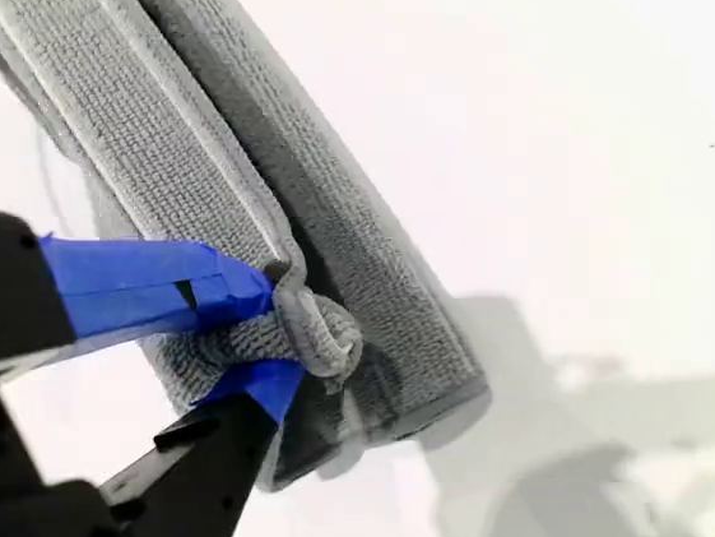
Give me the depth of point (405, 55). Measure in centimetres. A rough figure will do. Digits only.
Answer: 15
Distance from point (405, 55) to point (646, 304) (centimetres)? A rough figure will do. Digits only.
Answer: 9
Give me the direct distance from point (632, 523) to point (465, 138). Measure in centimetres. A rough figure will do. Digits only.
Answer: 11
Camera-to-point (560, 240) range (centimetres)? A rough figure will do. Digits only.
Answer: 14
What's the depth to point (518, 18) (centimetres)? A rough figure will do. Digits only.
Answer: 14
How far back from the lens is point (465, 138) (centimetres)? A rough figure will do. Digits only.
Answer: 15
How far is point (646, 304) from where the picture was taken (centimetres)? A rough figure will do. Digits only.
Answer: 14
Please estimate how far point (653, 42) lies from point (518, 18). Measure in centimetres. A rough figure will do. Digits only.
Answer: 3
